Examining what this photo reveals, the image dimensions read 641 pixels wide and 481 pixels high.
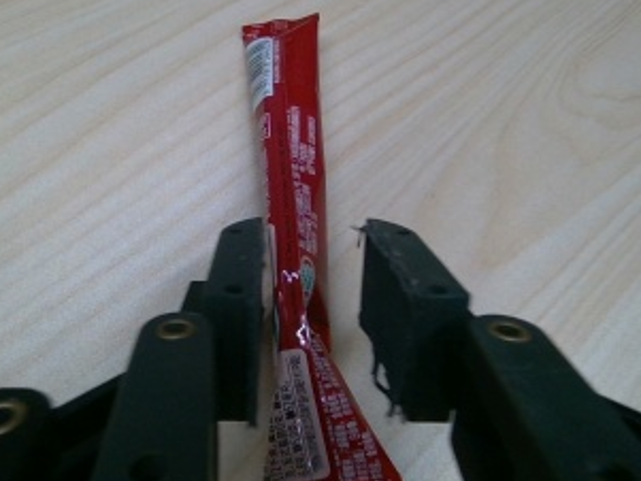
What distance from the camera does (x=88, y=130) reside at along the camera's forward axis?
0.132 meters

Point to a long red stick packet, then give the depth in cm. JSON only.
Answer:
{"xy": [294, 141], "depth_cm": 12.7}

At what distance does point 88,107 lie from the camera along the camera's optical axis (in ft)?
0.444

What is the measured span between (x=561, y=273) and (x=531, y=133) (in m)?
0.051

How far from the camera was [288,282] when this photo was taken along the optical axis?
0.297 feet

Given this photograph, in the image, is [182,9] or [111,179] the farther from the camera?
[182,9]

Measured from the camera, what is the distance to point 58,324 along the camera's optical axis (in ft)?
0.346

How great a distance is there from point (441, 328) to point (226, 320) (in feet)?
0.113

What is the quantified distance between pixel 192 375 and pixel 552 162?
5.51 inches

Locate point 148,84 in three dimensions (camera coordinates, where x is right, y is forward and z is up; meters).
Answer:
(-0.056, 0.143, 0.050)

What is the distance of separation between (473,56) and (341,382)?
135 mm

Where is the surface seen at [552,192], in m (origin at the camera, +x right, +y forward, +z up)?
(0.072, 0.151, 0.015)

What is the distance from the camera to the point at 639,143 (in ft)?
0.551

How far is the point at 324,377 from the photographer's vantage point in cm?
9.4

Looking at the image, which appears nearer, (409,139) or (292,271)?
(292,271)

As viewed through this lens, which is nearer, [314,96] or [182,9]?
[314,96]

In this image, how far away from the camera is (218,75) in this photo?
0.150 metres

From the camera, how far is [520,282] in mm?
134
